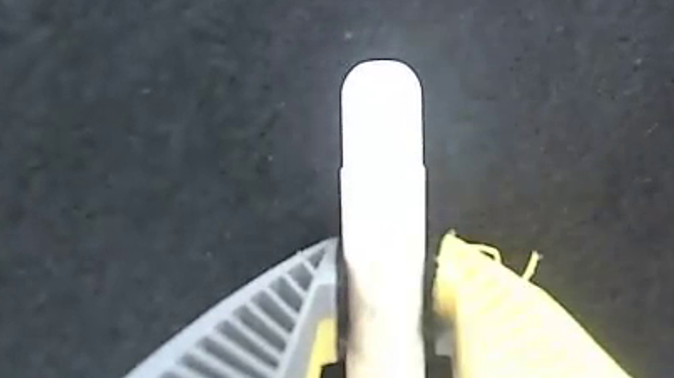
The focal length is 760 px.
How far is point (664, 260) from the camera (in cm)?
15.1
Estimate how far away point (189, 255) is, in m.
0.14
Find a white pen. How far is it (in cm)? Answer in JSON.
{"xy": [382, 203], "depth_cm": 13.3}
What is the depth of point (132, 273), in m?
0.14
